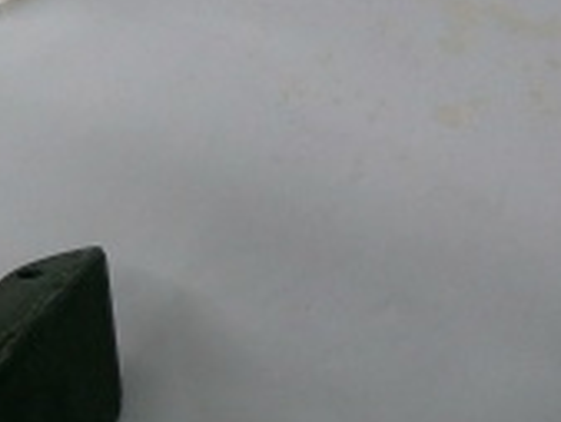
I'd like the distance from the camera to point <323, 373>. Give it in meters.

Roughly 0.100 m.

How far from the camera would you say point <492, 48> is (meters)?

Depth: 0.131 m.

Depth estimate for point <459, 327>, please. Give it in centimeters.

Depth: 10.3 cm.

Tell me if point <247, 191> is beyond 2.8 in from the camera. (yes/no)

Yes.

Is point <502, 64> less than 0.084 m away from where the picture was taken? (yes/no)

No.

